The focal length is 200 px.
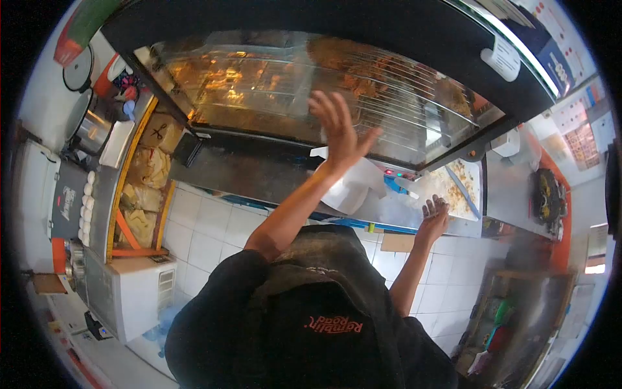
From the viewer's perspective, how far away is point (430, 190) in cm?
50.6

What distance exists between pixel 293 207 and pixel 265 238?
88 mm

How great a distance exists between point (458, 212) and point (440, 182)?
1.185ft

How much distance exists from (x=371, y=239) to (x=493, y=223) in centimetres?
146.4

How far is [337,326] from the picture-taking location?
21.2 centimetres

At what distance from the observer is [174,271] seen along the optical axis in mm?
1270

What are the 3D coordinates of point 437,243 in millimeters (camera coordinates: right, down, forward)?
(1123, 501, 1556)

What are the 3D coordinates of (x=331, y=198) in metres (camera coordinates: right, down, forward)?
(0.055, 0.032, 0.703)

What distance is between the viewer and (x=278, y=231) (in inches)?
15.97

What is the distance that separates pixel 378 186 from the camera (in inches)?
23.24

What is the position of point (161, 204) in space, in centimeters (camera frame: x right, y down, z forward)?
(-124.6, 11.9, 125.7)

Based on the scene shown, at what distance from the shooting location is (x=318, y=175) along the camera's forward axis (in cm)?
42.0

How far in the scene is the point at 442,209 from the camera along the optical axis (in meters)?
0.454

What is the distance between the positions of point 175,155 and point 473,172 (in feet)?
4.818

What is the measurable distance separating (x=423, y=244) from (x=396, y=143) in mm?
335

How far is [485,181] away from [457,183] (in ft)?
0.884

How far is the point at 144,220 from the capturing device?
1.050m

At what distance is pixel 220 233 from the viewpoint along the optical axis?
57.19 inches
